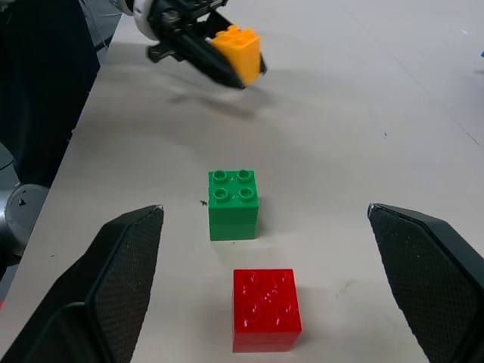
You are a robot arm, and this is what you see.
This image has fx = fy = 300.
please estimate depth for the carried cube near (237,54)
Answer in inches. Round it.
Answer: The carried cube near (237,54) sits about 10 in away.
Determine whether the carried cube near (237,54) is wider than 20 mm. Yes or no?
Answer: Yes.
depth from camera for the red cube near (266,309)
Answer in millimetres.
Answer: I'd say 138 mm.
